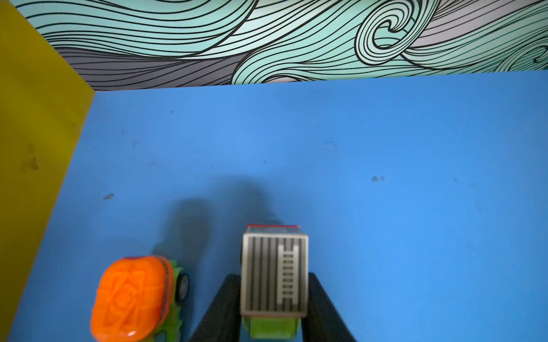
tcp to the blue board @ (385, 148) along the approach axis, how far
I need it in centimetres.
7.7 centimetres

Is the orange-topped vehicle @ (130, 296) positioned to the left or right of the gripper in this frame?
Left

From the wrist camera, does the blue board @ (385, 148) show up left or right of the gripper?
Right

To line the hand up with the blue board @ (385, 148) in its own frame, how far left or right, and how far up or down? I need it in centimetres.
Right: 8.8 centimetres, then up: 3.9 centimetres

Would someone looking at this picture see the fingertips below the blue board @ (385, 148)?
Yes

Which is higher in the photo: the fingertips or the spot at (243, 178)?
The spot at (243, 178)

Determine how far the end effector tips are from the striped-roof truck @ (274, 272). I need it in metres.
0.025 metres

